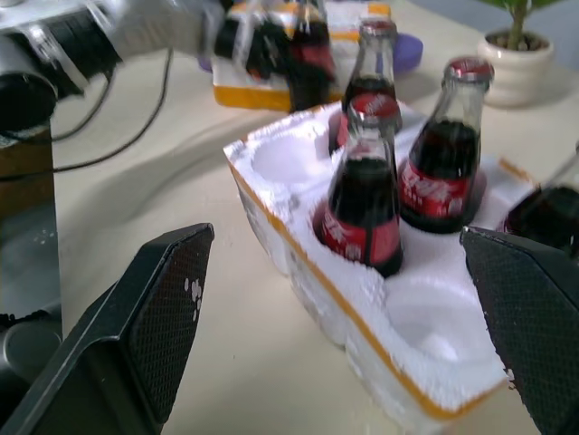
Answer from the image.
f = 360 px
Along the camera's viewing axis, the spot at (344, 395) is 25.6 cm out.
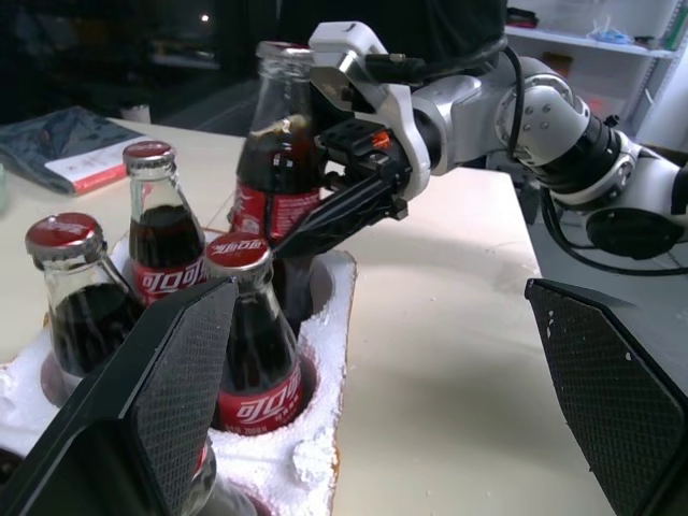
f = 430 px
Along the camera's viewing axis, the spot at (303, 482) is 18.7 cm out.
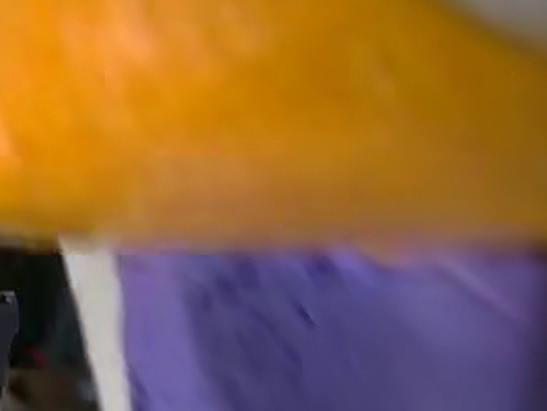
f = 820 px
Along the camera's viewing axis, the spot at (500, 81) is 6.5 cm out.
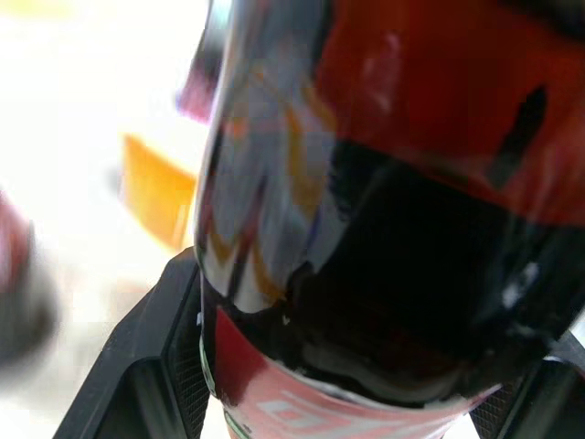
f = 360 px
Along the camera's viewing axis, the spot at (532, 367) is 6.2 cm out.
